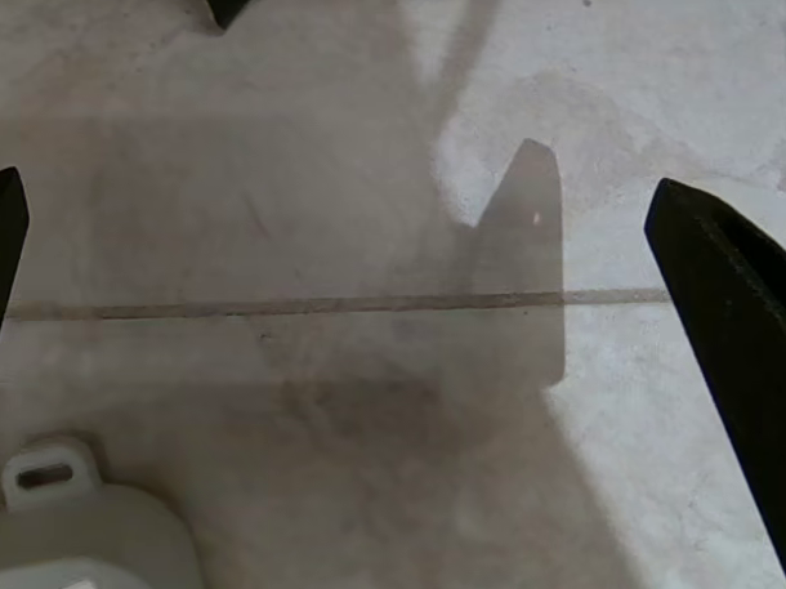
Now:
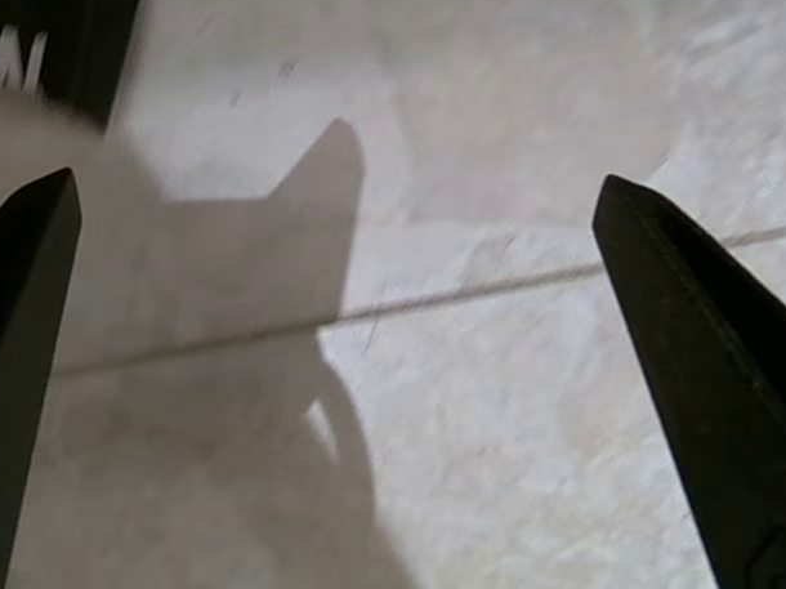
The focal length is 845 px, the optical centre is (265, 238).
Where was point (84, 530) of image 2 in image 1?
[323, 499]
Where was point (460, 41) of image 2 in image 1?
out of view
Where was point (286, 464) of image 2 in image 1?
[577, 465]
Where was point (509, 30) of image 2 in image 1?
out of view
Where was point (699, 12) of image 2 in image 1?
out of view
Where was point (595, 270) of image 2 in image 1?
out of view
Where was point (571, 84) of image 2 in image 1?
out of view
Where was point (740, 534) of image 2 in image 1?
on the gripper
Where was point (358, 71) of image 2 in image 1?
out of view
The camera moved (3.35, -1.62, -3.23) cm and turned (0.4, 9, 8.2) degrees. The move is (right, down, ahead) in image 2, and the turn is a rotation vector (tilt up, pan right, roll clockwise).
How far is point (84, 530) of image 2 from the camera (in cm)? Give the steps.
In image 1: (323, 499)
Lens distortion: small
With the camera's turn undone = (323, 499) rotated by (-0.4, -9, -8.2) degrees = (228, 504)
Disparity in x = 228 - 84 = 144 px
Pixels from centre = 228 - 265 = -37 px
Depth = (focal length * move right - pixels from centre * move ahead) / disparity = (845 * 3.35 - (-37) * (-3.23)) / 144 = (2830.75 - 119.51) / 144 = 2711.24 / 144 = 18.8 cm
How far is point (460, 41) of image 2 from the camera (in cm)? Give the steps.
In image 1: out of view, so can't triangulate
Estimated depth: about 20.0 cm
